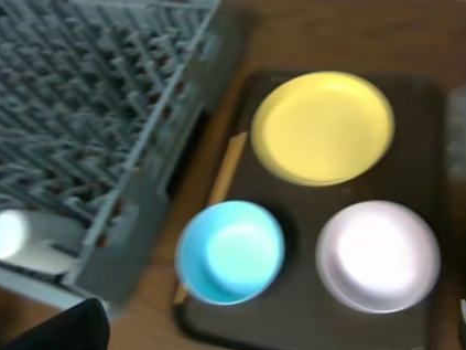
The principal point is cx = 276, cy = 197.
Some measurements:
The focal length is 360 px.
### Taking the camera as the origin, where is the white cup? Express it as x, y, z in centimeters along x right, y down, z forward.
(-27.1, 4.6, 38.8)

